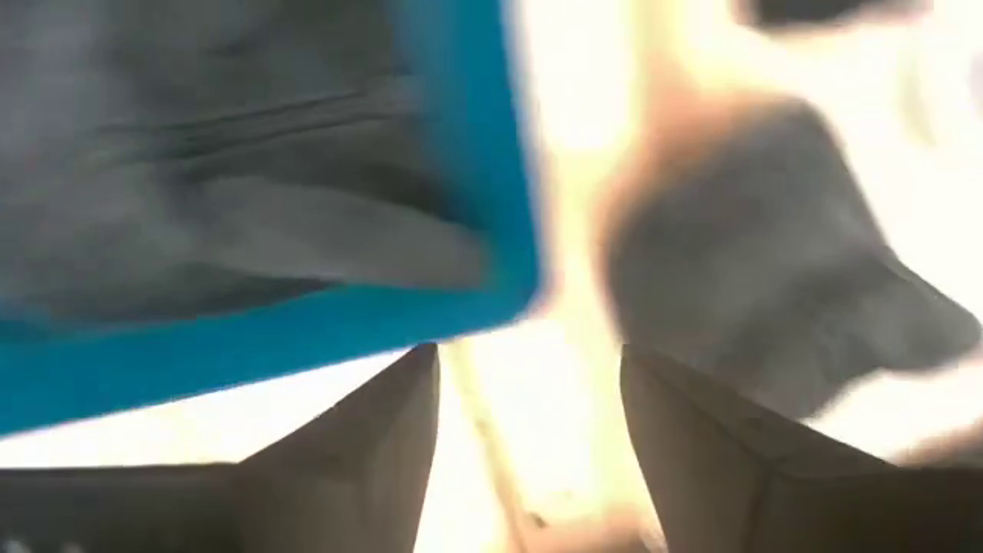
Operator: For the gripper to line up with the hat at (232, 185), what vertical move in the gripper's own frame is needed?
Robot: 18 mm up.
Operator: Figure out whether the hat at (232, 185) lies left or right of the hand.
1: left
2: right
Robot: 1
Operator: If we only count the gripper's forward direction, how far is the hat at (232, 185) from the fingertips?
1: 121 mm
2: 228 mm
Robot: 1
